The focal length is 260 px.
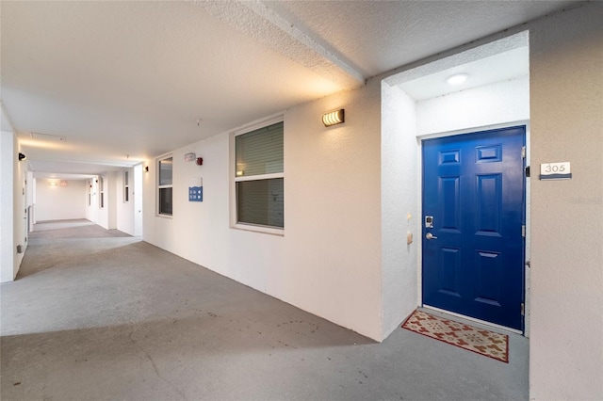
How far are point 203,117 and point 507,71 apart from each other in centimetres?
333

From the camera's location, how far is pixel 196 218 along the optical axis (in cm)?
504

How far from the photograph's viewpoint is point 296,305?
10.0 feet

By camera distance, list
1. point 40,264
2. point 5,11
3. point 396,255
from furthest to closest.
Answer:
point 40,264, point 396,255, point 5,11

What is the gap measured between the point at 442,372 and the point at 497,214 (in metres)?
1.56

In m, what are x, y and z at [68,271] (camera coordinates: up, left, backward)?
(-1.25, 4.10, -4.56)

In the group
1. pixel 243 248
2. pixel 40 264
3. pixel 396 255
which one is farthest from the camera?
pixel 40 264

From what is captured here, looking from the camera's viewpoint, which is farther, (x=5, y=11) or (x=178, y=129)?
(x=178, y=129)

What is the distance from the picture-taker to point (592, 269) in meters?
1.43

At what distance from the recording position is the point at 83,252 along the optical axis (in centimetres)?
609

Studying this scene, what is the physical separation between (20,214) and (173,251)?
273cm

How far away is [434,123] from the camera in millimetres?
2840

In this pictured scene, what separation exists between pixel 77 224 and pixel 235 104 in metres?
13.1

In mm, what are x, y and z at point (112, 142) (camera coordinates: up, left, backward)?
(1099, 3583, -4918)

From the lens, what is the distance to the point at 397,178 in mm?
2566

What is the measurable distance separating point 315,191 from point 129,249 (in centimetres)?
583

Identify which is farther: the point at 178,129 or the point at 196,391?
the point at 178,129

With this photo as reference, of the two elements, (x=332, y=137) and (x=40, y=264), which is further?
(x=40, y=264)

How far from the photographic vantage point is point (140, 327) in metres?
2.60

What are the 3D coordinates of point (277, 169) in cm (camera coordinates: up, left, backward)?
(41, 32, -347)

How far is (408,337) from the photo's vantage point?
240 centimetres

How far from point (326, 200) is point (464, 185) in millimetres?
1460

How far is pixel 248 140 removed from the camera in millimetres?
3967
